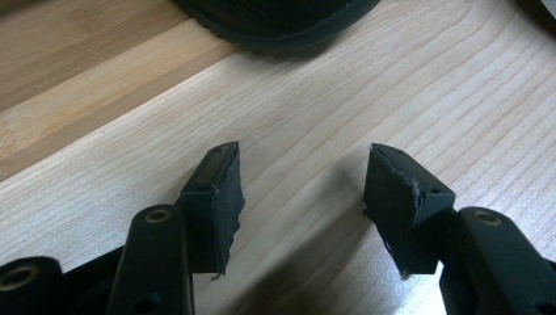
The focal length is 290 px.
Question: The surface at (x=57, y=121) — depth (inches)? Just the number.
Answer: 4

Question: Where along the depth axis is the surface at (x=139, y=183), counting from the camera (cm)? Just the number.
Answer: 11

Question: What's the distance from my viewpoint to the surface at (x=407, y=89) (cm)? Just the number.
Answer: 13

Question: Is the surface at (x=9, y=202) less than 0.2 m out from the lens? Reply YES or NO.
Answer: YES.

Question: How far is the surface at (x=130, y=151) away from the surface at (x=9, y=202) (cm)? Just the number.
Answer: 5

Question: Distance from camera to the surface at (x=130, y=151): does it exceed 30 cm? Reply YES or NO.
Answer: NO.

